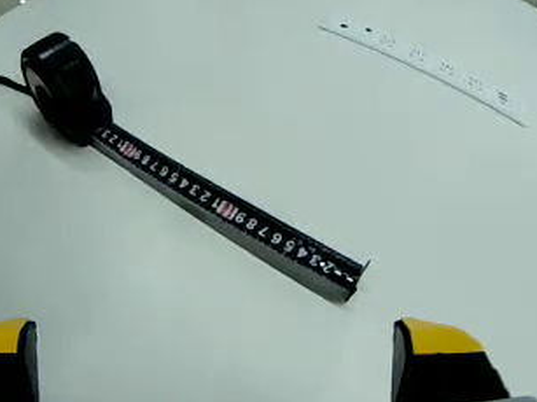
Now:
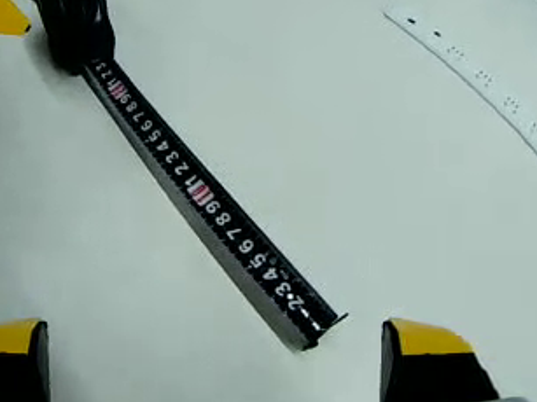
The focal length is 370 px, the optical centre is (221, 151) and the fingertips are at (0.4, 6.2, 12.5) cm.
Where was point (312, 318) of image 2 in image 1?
[345, 274]
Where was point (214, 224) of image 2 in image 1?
[246, 230]
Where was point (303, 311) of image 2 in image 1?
[336, 272]
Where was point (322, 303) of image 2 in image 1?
[348, 260]
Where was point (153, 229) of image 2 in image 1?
[198, 250]
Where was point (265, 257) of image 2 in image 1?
[293, 242]
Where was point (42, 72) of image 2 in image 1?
[52, 149]
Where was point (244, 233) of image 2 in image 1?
[271, 229]
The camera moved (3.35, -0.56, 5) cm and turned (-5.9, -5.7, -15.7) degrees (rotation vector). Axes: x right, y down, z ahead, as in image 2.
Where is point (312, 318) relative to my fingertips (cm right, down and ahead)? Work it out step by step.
In image 1: (345, 274)
Lens distortion: large, but it has little effect on this depth
Corrected for the turn = (345, 274) rotated by (5.9, 5.7, 15.7) degrees = (349, 270)
Parallax in y = 270 - 318 = -48 px
Pixels from centre = 270 - 151 = 119 px
Depth = (focal length * move down - pixels from centre * move ahead) / parallax = (370 * (-0.56) - 119 * 5) / (-48) = (-207.2 - 595) / (-48) = -802.2 / (-48) = 16.7 cm
Right of the camera ~ 4.5 cm
Down from the camera ~ 8.3 cm
From the fingertips = (right, down, depth) - fingertips = (4.5, 8.3, 16.7) - (0.4, 6.2, 12.5) = (4.1, 2.1, 4.2) cm
If I closed now, would that point be between the fingertips? no
